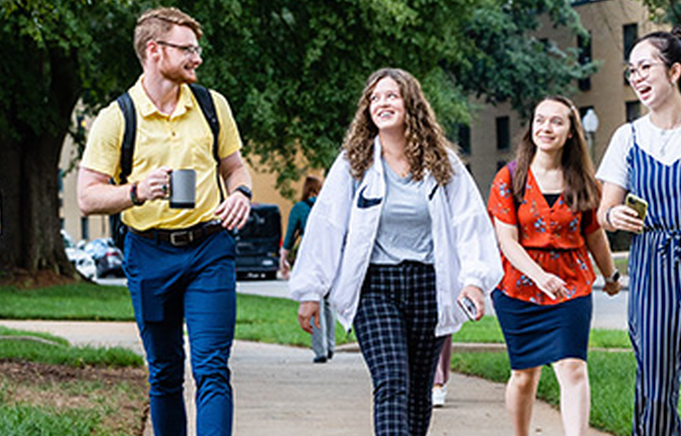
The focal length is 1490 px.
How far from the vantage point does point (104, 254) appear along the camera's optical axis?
5188cm

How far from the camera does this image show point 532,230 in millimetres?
7377

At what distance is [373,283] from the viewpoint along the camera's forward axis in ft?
21.3

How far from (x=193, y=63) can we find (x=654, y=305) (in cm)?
219

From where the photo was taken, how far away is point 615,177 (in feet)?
20.8

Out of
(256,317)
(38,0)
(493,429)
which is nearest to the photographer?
(493,429)

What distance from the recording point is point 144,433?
891 centimetres

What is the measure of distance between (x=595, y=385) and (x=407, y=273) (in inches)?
194

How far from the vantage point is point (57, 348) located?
14.0 m

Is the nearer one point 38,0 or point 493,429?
point 493,429

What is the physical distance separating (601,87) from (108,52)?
3842 cm

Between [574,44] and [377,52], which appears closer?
[377,52]

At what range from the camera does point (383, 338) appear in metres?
6.41

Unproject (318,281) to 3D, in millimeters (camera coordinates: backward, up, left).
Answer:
(-6460, -276, 93)

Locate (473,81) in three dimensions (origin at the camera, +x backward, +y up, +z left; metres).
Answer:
(-52.84, 4.87, -4.76)

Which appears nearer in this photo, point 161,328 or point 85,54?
point 161,328

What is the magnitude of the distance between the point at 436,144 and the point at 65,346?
9.02 metres

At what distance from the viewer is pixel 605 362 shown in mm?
13084

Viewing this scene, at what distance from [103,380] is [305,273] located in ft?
17.7

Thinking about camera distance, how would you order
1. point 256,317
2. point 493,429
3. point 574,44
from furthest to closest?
point 574,44, point 256,317, point 493,429

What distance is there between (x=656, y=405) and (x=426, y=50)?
64.2 feet

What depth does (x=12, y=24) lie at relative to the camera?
25.1 meters

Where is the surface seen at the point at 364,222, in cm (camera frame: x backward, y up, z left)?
(-644, -2, -10)
